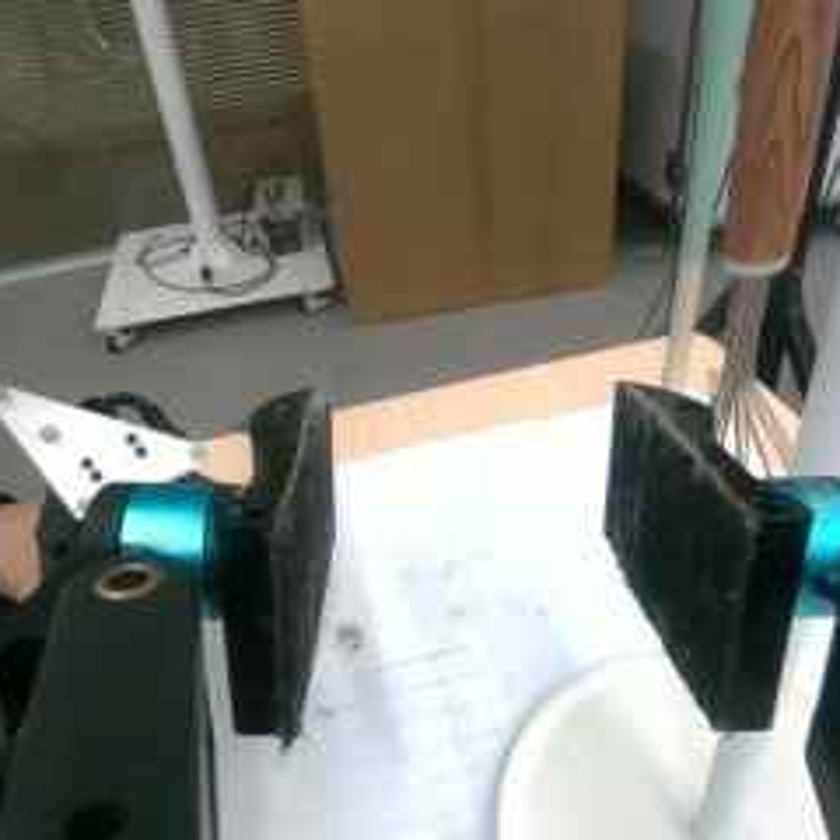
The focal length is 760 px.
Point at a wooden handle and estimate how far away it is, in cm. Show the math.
Location: (754, 253)
Endpoints: (736, 130), (812, 142)
Size in pixels = sqrt((812 - 736)**2 + (142 - 130)**2) = 77 px
Actual size ~ 2.0 cm
Depth = focal length * actual size / size in pixels = 760 * 2.0 / 77 = 19.7 cm
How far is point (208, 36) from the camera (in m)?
2.231
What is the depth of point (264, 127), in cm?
241.3
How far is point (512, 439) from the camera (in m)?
0.639
